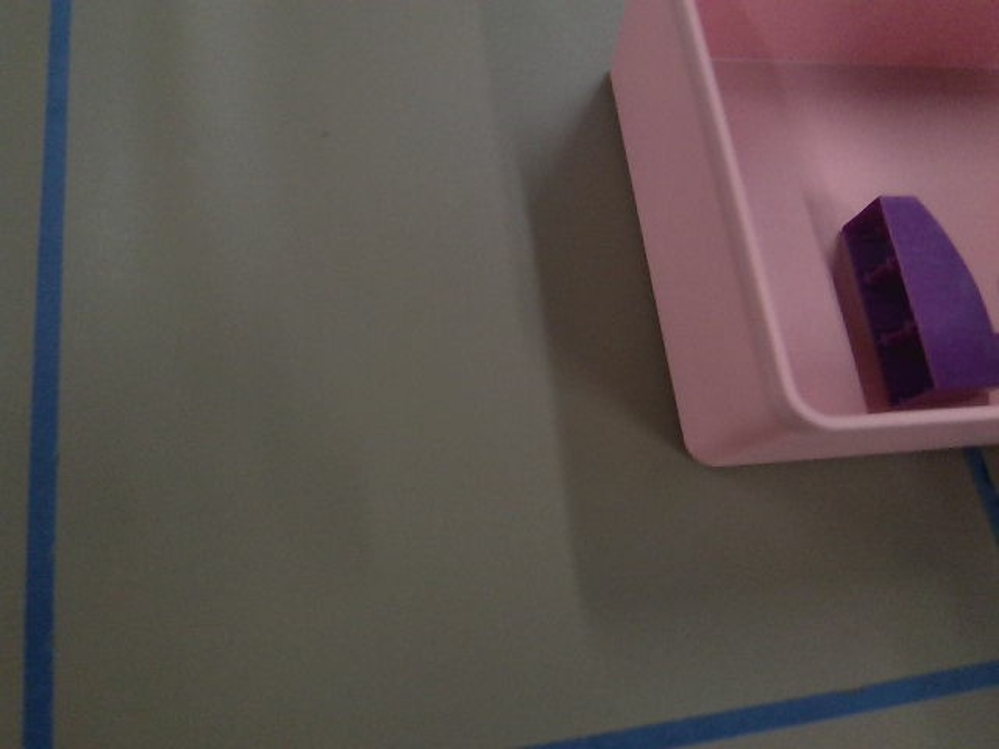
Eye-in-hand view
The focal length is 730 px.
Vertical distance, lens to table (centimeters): 29.7
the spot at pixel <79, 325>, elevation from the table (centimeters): 0.0
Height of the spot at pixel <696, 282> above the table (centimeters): 5.7
